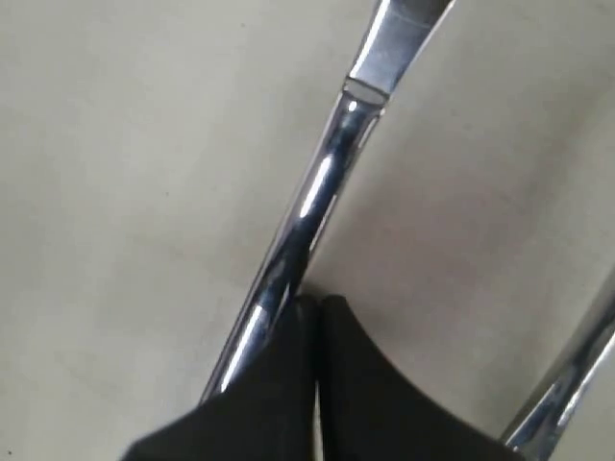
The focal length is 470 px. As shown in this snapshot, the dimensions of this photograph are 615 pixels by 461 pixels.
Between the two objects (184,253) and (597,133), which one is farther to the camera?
(184,253)

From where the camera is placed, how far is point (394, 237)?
0.391 feet

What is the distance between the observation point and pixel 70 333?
13.9 cm

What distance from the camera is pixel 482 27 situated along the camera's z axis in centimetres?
10.7

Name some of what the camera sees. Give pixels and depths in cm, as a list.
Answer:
- shiny steel knife (317, 192): 11.6 cm
- pale cream desk (116, 192): 12.8 cm
- steel fork (567, 385): 11.8 cm

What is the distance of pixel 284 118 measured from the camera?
117 mm

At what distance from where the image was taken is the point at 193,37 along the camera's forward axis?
11.6 centimetres

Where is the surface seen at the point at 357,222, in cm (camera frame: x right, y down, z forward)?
(1.3, 0.3, 12.0)

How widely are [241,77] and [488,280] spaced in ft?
0.260

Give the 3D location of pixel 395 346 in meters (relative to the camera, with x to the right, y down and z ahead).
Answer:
(0.023, 0.035, 0.125)

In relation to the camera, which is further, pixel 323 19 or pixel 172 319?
pixel 172 319

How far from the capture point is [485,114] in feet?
0.362

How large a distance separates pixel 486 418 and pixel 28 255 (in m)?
0.133

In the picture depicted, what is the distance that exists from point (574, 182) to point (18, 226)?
14.5 centimetres

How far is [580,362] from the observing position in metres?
0.117

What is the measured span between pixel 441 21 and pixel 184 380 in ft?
0.380

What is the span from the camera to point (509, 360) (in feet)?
0.399
